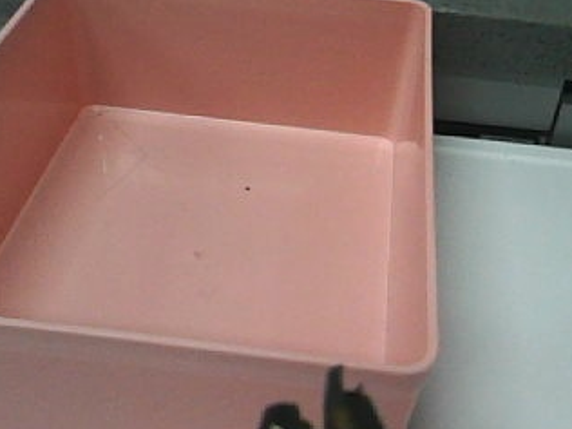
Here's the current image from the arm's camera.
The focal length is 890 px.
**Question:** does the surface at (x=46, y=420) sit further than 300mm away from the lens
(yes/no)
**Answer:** yes

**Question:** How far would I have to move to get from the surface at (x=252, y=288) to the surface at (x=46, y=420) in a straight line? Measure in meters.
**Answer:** about 0.159m

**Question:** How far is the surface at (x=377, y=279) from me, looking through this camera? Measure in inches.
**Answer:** about 19.9in

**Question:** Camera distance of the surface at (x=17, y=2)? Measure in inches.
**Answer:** about 24.0in

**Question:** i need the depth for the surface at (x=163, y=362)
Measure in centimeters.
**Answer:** about 32.7cm

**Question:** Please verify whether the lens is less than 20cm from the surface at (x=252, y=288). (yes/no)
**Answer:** no

